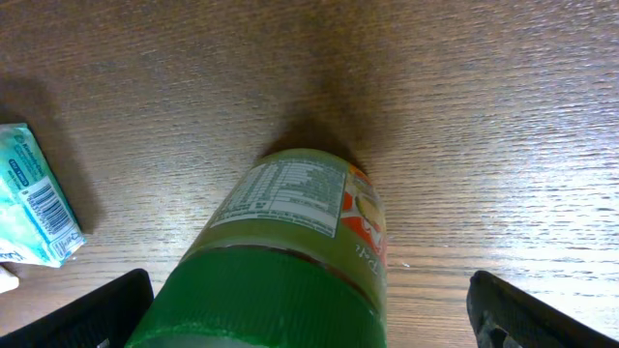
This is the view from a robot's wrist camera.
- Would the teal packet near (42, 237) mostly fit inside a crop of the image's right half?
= no
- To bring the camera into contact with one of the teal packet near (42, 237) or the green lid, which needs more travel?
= the teal packet
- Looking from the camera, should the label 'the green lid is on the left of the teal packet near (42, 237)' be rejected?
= yes
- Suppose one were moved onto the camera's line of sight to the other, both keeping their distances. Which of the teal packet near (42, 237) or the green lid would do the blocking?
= the green lid
